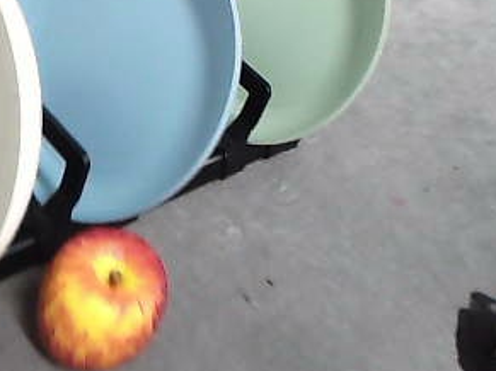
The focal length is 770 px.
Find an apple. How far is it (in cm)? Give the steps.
Location: (106, 283)
Endpoints: (102, 228), (102, 370)
Apparent span = 370 - 228 = 142 px
Physical span ≈ 7.7 cm
Distance = focal length × physical span / apparent span = 770 × 7.7 / 142 = 41.8 cm
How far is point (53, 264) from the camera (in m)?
0.422
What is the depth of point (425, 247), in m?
0.604
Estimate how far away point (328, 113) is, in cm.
56.1
